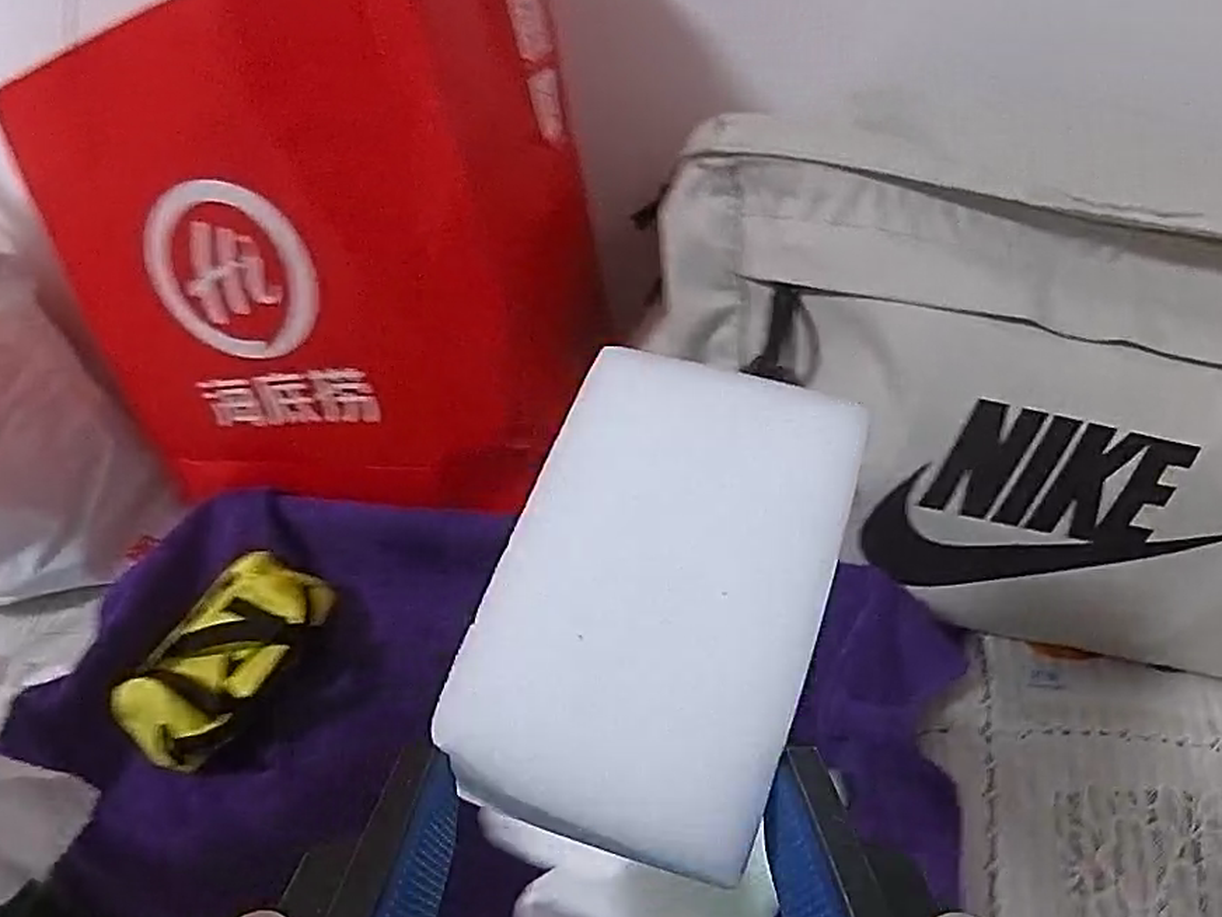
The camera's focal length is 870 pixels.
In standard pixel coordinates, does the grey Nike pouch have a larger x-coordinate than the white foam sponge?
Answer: yes
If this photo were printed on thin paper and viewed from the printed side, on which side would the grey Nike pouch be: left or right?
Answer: right
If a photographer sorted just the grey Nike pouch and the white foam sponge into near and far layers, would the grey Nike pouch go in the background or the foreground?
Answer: the background
